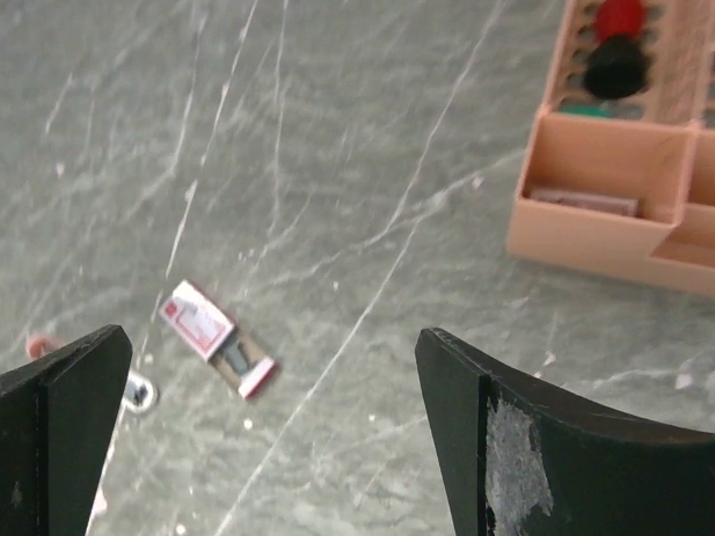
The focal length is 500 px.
how far away is the orange desk organiser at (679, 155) from the camera in this shot
Answer in meters. Answer: 0.287
gripper to the orange desk organiser: go left or go right? Answer: right
